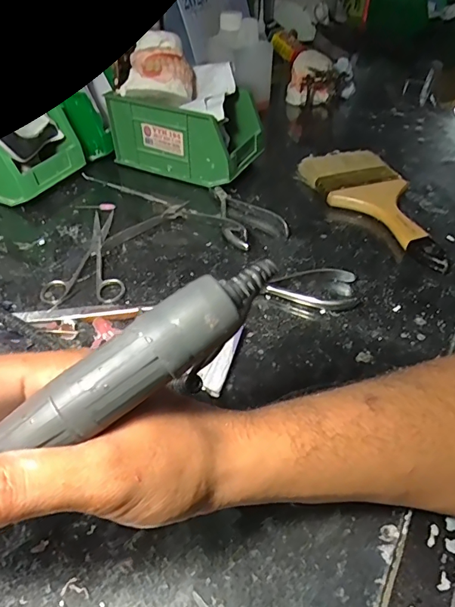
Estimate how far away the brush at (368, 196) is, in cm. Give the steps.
Edges: (297, 169), (449, 263)
Actual size across the view ≈ 19.8 cm
Size in pixels = √((449 − 297)² + (263 − 169)²) = 179 px
Focal length ≈ 430 px
Distance = focal length × actual size ÷ size in pixels = 430 × 19.8 ÷ 179 = 47.6 cm
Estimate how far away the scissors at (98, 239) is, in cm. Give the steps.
Edges: (113, 207), (113, 304)
Actual size across the view ≈ 9.5 cm
Size in pixels = 304 − 207 = 97 px
Distance = focal length × actual size ÷ size in pixels = 430 × 9.5 ÷ 97 = 42.1 cm
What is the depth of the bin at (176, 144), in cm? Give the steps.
Edges: (112, 140), (263, 135)
Actual size across the view ≈ 18.9 cm
Size in pixels = √((263 − 112)² + (140 − 135)²) = 151 px
Distance = focal length × actual size ÷ size in pixels = 430 × 18.9 ÷ 151 = 53.8 cm
